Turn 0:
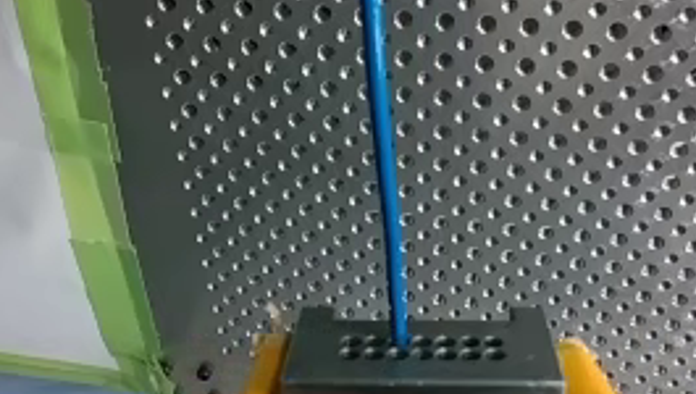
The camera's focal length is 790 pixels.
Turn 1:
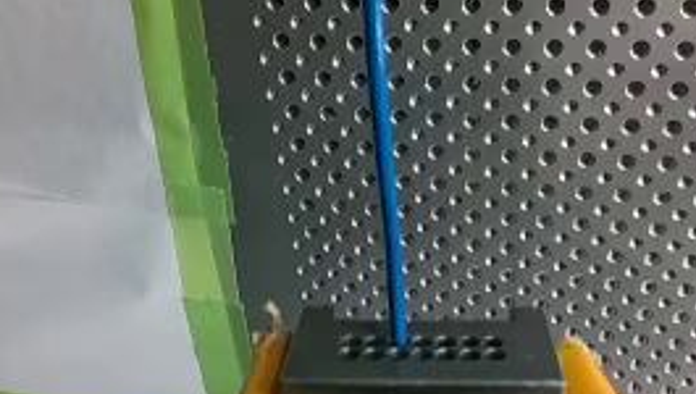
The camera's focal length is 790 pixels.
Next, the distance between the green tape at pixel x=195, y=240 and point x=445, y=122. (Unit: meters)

about 0.188 m

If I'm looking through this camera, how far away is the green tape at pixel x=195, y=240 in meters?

about 0.515 m

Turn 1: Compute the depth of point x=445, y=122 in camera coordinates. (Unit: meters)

about 0.422 m

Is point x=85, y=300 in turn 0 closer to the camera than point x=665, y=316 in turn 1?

no

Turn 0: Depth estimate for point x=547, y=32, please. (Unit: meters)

about 0.375 m

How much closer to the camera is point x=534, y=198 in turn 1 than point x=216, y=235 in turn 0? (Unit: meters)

0.069 m

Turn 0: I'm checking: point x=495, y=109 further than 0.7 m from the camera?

no

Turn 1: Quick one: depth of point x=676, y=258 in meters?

about 0.425 m

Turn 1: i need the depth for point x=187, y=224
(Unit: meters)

about 0.509 m

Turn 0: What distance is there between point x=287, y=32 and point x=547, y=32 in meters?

about 0.129 m

